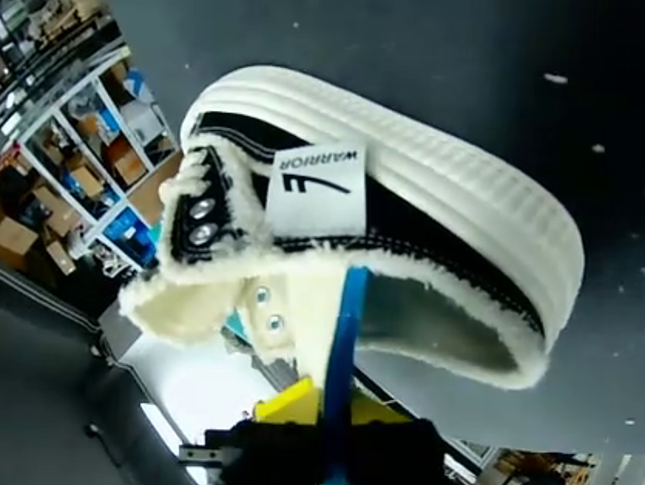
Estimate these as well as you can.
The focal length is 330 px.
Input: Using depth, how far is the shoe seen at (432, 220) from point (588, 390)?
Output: About 0.15m
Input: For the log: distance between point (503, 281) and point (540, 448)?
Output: About 0.31m
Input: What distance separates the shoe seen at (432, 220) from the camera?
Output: About 0.10m
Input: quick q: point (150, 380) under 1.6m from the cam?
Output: No
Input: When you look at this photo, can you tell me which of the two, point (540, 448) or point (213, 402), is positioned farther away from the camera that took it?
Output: Point (213, 402)
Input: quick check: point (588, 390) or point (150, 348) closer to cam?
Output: Point (588, 390)
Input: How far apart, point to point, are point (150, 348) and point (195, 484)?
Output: About 1.77m
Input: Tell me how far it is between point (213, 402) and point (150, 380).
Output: About 0.93m
